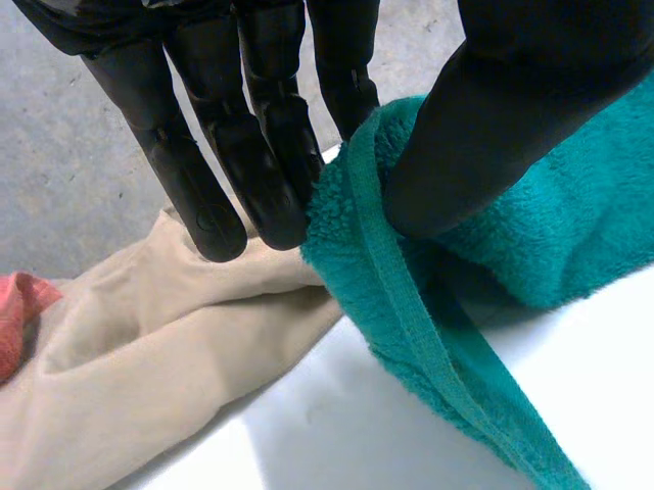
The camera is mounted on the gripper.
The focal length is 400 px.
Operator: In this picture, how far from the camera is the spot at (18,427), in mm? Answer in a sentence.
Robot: Looking through the camera, the spot at (18,427) is about 194 mm away.
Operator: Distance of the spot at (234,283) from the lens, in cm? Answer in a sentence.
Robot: From the viewpoint of this photo, the spot at (234,283) is 24.0 cm away.
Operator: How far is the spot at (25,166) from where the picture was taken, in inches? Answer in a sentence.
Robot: The spot at (25,166) lies at roughly 21.5 in from the camera.
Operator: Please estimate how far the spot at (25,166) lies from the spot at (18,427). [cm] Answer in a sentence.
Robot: The segment joining the spot at (25,166) and the spot at (18,427) has a length of 48.2 cm.
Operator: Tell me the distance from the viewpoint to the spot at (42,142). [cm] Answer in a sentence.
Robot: The spot at (42,142) sits 54.7 cm from the camera.
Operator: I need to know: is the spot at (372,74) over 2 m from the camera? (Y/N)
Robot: N.
